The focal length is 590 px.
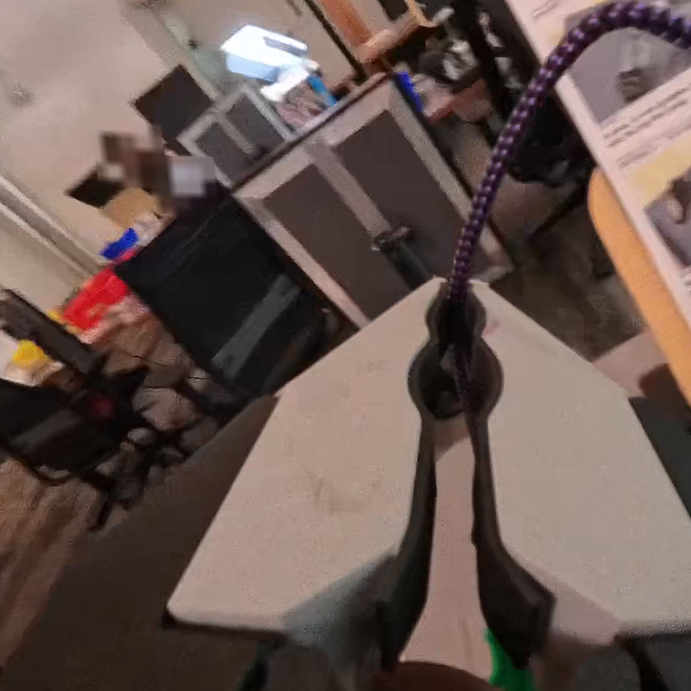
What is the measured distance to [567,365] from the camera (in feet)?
0.318

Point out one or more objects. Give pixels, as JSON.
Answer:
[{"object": "purple cable", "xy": [515, 123]}]

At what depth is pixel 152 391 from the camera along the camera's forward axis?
166.37 inches

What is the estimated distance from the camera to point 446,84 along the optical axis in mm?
2234

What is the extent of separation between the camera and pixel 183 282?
5.931ft

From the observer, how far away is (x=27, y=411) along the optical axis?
266.9 centimetres

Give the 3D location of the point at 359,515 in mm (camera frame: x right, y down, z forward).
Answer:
(3, 22, 77)

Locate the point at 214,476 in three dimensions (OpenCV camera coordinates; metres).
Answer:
(-0.016, 0.018, 0.086)

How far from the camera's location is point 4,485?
5126 mm

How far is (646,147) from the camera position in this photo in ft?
1.241

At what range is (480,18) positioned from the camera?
5.144 feet
